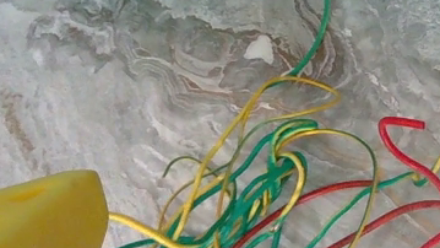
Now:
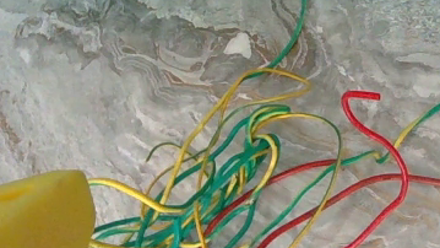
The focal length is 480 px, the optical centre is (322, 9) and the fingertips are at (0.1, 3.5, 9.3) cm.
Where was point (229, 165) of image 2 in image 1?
[252, 188]
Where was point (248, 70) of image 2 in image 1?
[270, 77]
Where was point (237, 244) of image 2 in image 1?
out of view
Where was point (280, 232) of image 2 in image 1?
out of view
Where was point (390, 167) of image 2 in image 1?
[430, 191]
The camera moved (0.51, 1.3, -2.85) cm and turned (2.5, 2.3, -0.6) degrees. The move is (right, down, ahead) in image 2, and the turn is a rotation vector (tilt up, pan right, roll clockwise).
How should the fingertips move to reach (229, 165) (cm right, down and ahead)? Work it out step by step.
Match in image 1: (252, 188)
Lens distortion: small
Corrected for the turn = (252, 188) rotated by (-2.5, -2.3, 0.6) degrees = (229, 213)
Shift in y = 213 - 165 = 48 px
Pixels from centre = 213 - 9 = 204 px
Depth = (focal length * move down - pixels from centre * move ahead) / shift = (480 * 1.3 - 204 * (-2.85)) / 48 = (624 - (-581.4)) / 48 = 1205.4 / 48 = 25.1 cm
Right of the camera = (x - centre x) * depth / focal length = (229 - 322) * 25.1 / 480 = -4.9 cm
Down from the camera = (y - centre y) * depth / focal length = (165 - 9) * 25.1 / 480 = 8.2 cm
Offset = (right, down, depth) - fingertips = (-4.9, 8.2, 25.1) - (0.1, 3.5, 9.3) = (-5.0, 4.7, 15.8) cm
Between the fingers? no
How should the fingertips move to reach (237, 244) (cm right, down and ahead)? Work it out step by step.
Match in image 1: out of view, so can't triangulate
Estimated depth: about 26.3 cm
Right of the camera = (x - centre x) * depth / focal length = (237 - 322) * 26.3 / 480 = -4.7 cm
Down from the camera = (y - centre y) * depth / focal length = (244 - 9) * 26.3 / 480 = 12.9 cm
Offset = (right, down, depth) - fingertips = (-4.7, 12.9, 26.3) - (0.1, 3.5, 9.3) = (-4.8, 9.4, 17.0) cm
Between the fingers? no
